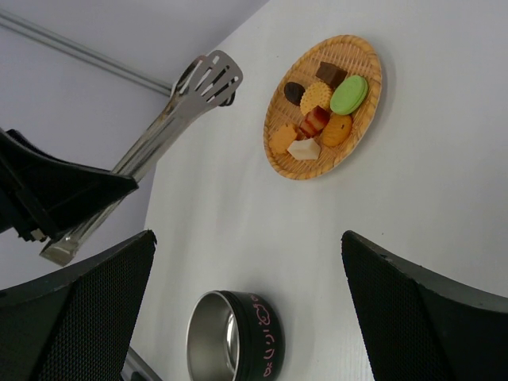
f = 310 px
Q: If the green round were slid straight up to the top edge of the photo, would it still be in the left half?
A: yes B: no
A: B
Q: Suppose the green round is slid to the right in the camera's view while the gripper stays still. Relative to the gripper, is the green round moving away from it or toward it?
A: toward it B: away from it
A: B
